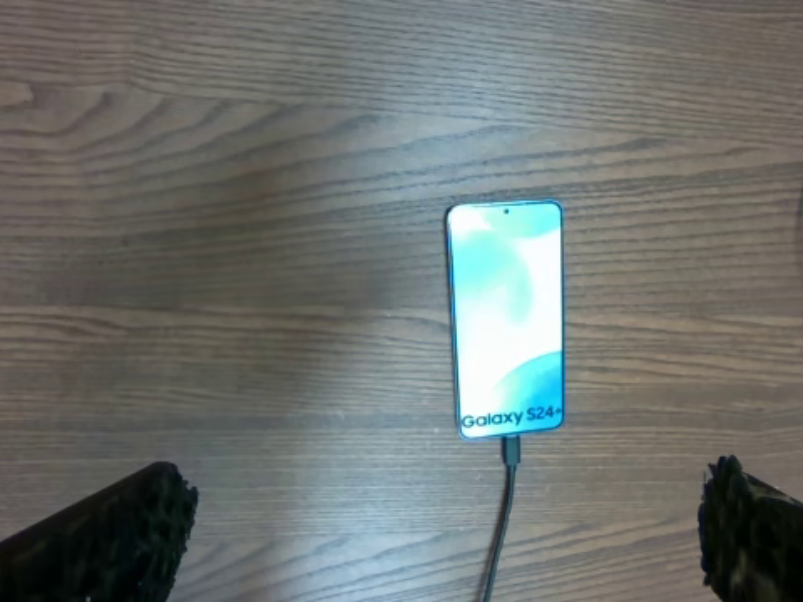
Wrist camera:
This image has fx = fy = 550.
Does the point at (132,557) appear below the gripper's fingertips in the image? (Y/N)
Y
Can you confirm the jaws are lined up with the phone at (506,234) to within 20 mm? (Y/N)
N
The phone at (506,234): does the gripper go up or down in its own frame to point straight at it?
down
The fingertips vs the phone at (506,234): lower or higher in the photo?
lower
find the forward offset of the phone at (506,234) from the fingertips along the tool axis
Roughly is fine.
about 26 cm
